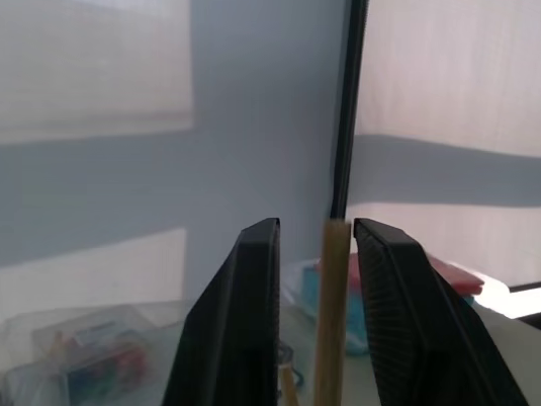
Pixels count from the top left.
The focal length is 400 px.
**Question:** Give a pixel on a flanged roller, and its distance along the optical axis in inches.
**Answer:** not in view

